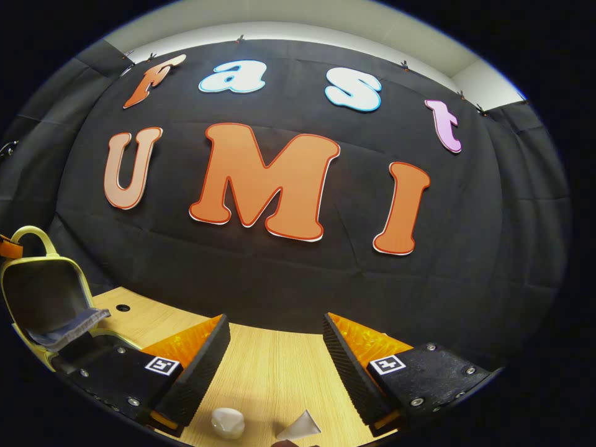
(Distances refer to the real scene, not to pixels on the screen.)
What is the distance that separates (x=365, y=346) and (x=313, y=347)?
1.850ft

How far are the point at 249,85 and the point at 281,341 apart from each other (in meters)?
0.932

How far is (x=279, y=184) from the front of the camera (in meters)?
0.492

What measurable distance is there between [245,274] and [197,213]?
0.232m

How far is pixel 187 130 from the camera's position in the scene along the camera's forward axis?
472 mm

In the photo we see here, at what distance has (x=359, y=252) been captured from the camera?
534 mm

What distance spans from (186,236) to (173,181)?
0.609 feet

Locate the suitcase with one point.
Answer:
[45,292]

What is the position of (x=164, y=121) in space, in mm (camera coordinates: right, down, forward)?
(-416, -385, 463)

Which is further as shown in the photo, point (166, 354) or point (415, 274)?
point (415, 274)

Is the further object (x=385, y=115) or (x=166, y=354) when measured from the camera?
(x=385, y=115)

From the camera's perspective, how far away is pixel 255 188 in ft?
1.602

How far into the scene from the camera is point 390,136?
51.6cm

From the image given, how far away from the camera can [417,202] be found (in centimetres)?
53.9

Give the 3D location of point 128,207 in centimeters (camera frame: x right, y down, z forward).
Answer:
(-53.0, -6.6, 46.1)

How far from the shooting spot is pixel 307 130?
497mm

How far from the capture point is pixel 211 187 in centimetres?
48.2

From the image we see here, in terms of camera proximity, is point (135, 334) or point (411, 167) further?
point (411, 167)
